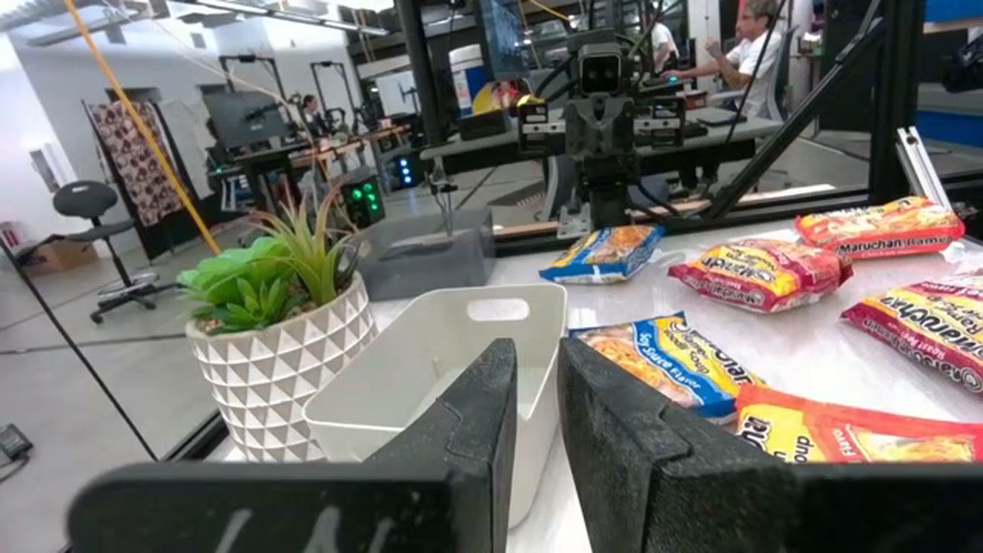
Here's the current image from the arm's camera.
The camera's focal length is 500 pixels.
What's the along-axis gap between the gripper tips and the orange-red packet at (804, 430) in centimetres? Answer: roughly 14.1 centimetres
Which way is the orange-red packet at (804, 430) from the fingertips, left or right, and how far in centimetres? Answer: 16.6 centimetres to the right
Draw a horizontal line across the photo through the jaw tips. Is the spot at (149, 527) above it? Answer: no
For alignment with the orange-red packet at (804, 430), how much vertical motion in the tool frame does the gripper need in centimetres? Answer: 12.2 centimetres down
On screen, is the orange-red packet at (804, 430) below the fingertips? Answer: yes
